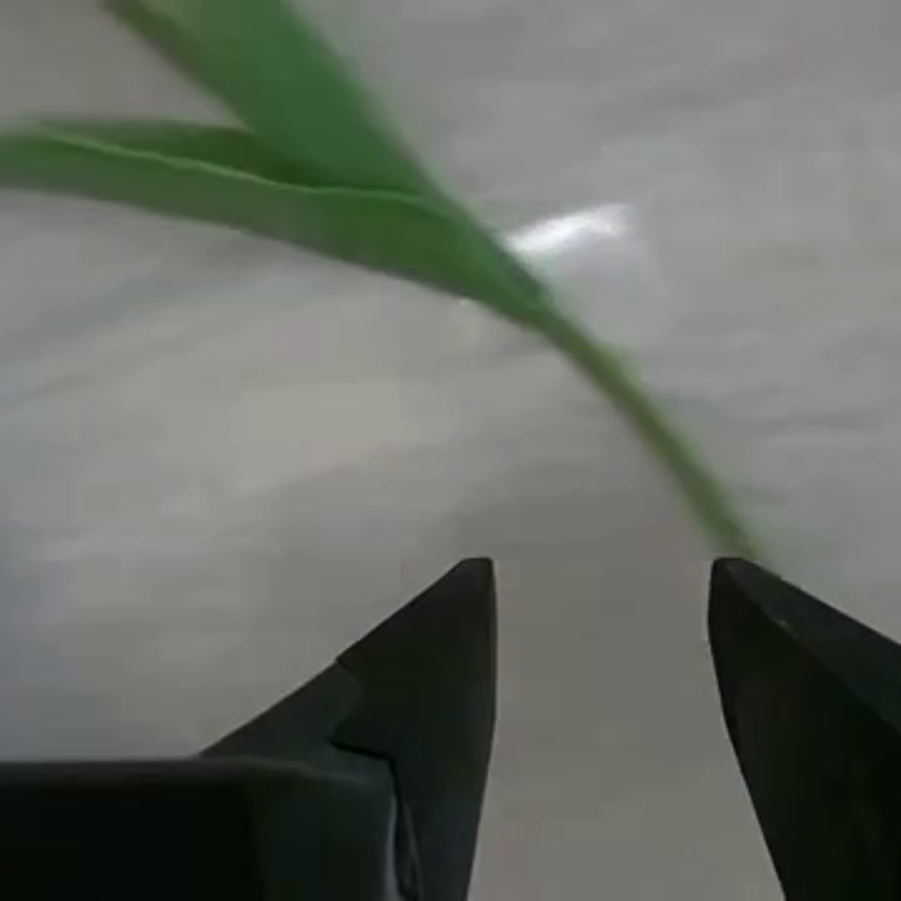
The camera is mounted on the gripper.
find the forward offset of the green stem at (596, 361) from the fingertips along the gripper's pointing direction
Roughly is fine. -> around 5 centimeters
Find how much the green stem is above or below the end effector axis, per the wrist camera. Roughly is fine. -> up 2 centimeters
